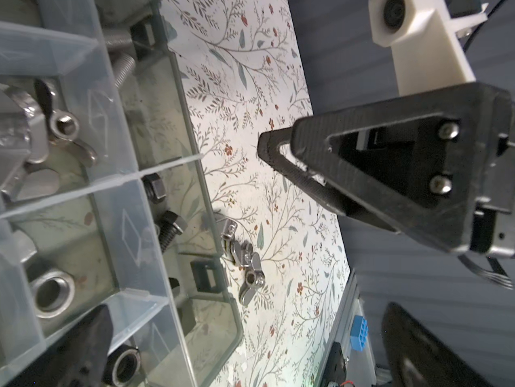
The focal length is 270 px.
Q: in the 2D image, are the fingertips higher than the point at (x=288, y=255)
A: nope
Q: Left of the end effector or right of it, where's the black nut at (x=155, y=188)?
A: left
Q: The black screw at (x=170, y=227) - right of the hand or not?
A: nope
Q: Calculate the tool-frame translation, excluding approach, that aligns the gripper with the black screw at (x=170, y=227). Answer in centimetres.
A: left 5.9 cm, down 5.5 cm
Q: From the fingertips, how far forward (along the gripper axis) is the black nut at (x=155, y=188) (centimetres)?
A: 11.6 cm
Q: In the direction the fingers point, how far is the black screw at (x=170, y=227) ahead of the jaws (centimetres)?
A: 11.6 cm
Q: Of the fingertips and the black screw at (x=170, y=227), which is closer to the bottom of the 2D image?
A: the fingertips
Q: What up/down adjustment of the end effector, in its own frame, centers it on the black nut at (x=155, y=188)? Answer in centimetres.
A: down 2.0 cm
